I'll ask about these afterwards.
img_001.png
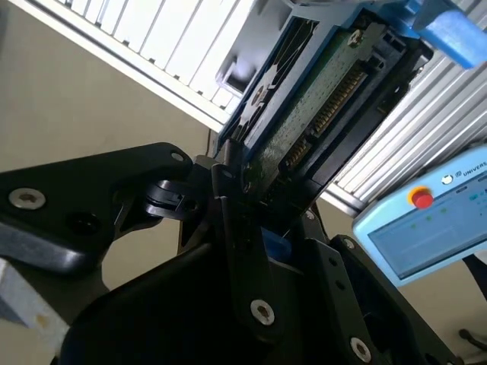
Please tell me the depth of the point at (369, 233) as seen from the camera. 54.1 cm
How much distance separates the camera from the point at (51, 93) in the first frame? 126.0 cm
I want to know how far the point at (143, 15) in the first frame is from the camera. 39.8 cm
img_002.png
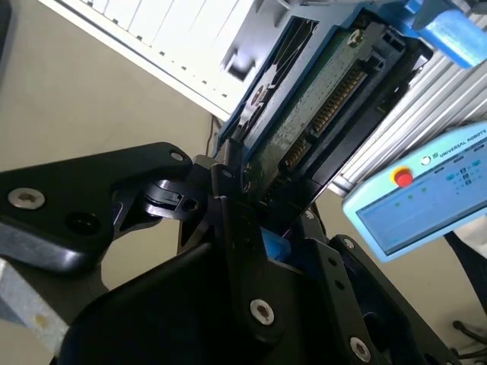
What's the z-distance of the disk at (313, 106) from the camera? 10.7 cm
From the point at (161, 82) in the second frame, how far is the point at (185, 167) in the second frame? 132.2 cm
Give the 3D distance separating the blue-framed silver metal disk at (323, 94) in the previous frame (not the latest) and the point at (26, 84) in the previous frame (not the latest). 152.1 cm
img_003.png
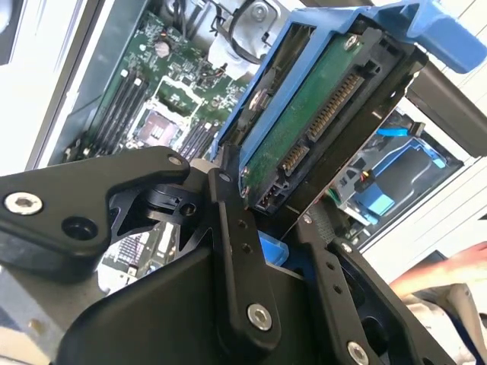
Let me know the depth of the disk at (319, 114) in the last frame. 10.0 cm
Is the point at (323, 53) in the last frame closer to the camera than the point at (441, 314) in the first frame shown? Yes
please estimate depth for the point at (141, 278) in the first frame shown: 6.6 cm
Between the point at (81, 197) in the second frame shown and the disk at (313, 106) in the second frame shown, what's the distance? 7.9 cm
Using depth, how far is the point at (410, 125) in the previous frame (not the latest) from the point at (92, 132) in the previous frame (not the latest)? 135.1 cm
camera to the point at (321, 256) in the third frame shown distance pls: 9.5 cm
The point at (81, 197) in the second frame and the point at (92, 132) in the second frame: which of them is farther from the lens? The point at (92, 132) in the second frame
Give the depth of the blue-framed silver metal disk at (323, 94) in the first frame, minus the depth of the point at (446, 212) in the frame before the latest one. -50.5 cm
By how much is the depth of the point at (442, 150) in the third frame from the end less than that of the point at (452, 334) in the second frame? 175.8 cm
